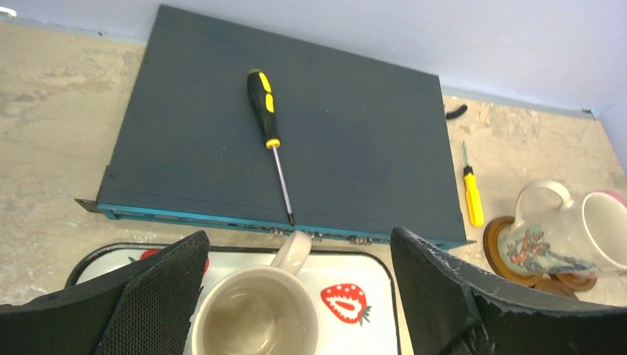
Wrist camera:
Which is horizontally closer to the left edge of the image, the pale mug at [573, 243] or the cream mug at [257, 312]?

the cream mug

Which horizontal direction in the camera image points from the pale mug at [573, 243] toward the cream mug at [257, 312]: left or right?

left

